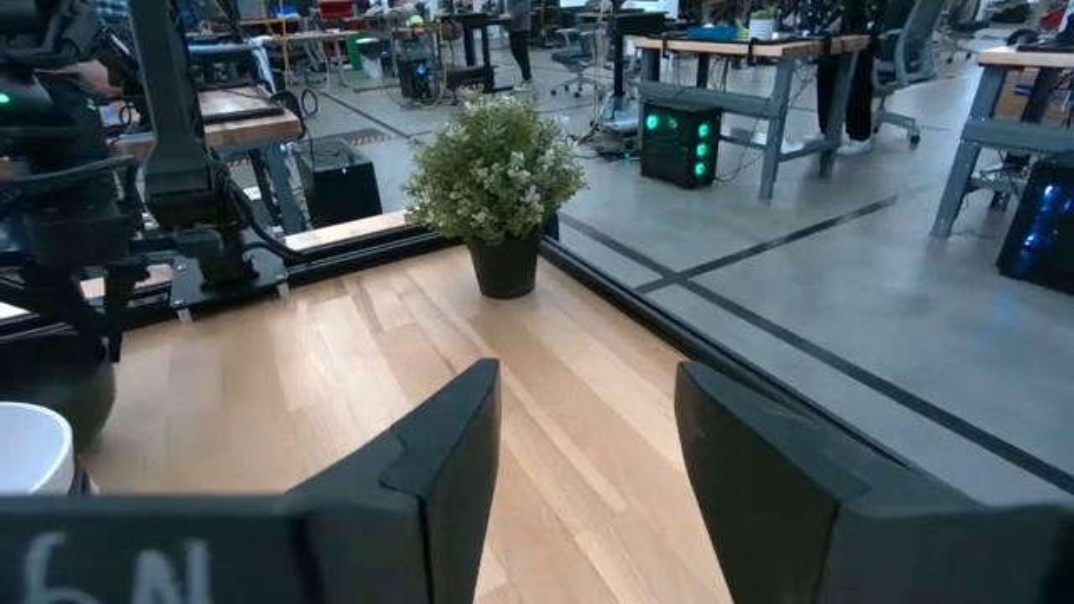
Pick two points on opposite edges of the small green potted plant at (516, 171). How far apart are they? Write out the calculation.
Real size: about 16.1 cm
Endpoints: (452, 237), (559, 128)
Apparent size = sqrt((559 - 452)^2 + (237 - 128)^2) = 153 px
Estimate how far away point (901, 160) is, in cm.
372.7
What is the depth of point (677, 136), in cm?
342.3
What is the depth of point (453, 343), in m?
0.55
